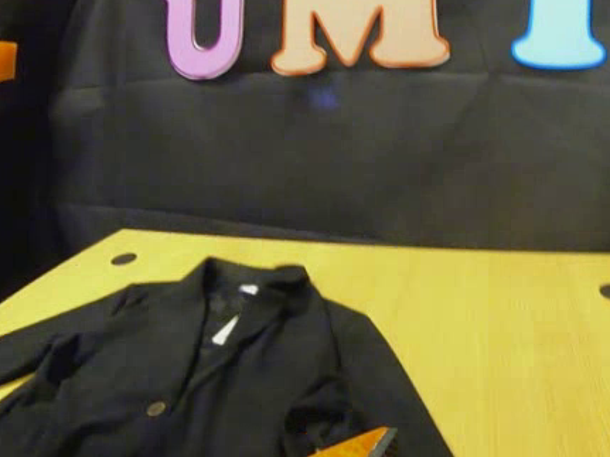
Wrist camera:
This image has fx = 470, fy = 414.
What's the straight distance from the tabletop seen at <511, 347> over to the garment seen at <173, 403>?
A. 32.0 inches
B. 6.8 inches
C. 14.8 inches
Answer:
C. 14.8 inches
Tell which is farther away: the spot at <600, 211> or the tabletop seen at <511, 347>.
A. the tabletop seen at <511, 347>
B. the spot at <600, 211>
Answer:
B. the spot at <600, 211>
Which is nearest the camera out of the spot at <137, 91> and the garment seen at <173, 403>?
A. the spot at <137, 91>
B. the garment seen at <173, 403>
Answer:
B. the garment seen at <173, 403>
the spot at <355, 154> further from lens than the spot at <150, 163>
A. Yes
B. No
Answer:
B. No
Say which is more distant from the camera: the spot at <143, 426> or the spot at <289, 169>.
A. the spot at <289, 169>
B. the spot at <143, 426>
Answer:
A. the spot at <289, 169>
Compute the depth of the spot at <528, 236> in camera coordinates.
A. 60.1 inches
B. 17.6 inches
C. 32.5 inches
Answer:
C. 32.5 inches
